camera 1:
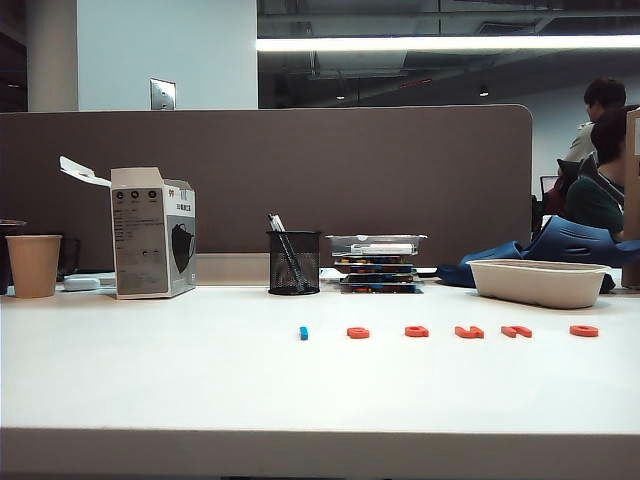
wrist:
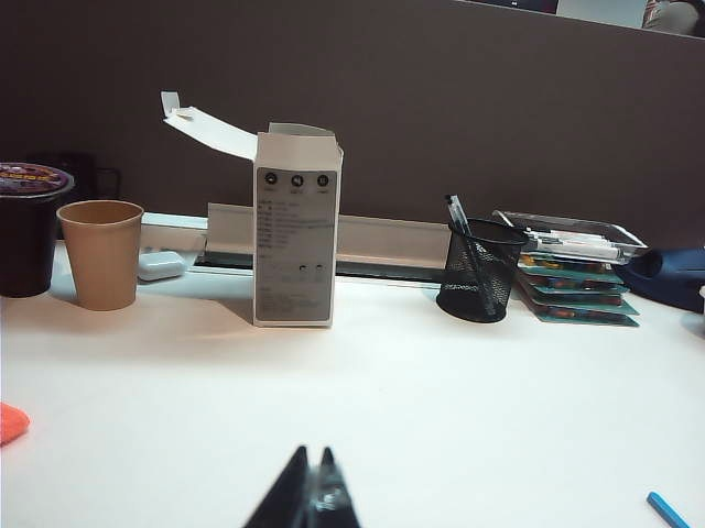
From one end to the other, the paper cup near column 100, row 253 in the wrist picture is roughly 110 millimeters.
